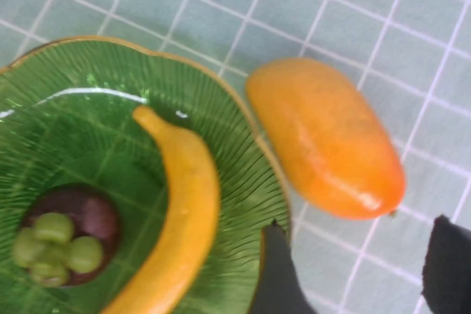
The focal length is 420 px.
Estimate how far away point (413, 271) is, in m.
0.289
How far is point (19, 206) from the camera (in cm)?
30.5
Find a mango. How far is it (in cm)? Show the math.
Location: (324, 138)
Edges: (289, 58), (370, 219)
Span in the image = sqrt((370 - 289)**2 + (219 - 58)**2) = 180 px
True span ~ 11.4 cm
Depth = focal length * true span / span in the image = 420 * 11.4 / 180 = 26.6 cm
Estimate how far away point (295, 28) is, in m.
0.319
